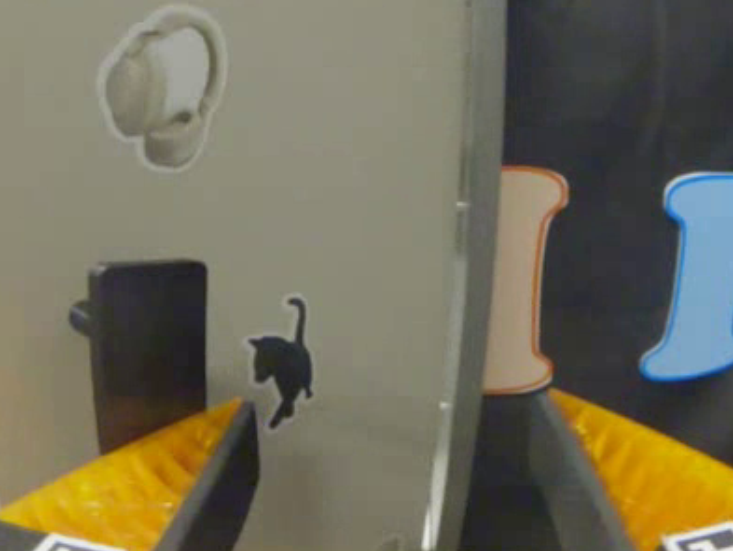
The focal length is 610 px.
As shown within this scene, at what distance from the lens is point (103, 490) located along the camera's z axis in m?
0.109

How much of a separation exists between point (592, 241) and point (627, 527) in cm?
63.0

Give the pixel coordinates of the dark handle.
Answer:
[150, 346]

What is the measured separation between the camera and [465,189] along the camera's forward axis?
315 millimetres

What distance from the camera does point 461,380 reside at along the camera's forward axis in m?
0.331

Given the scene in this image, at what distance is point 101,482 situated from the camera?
112mm

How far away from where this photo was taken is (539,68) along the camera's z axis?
62.5cm

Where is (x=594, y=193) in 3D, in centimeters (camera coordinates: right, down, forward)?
(26.8, -10.2, 66.0)

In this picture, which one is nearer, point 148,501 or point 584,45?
point 148,501

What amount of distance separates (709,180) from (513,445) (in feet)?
1.501

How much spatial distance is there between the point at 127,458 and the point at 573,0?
69.5 centimetres

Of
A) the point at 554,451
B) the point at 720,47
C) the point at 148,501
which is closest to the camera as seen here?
the point at 148,501

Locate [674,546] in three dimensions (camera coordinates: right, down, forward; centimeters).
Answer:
(4.7, 5.2, 7.7)

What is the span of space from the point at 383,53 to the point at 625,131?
504 millimetres

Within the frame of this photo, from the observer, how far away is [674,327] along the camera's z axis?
0.700 metres

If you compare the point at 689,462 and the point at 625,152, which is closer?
the point at 689,462

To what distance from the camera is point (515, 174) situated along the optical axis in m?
0.656

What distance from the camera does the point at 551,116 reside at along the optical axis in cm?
63.9
